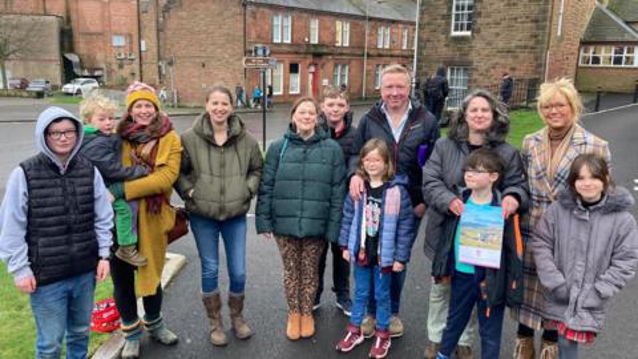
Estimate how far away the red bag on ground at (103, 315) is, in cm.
439.1
